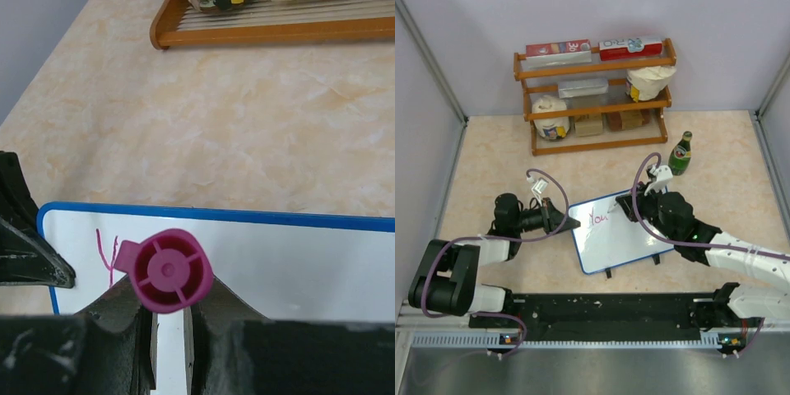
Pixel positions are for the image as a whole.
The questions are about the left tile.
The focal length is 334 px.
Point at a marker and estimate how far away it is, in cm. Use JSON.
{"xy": [169, 272], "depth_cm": 7.5}
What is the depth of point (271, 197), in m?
0.34
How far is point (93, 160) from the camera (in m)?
0.47
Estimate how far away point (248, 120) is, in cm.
39.0
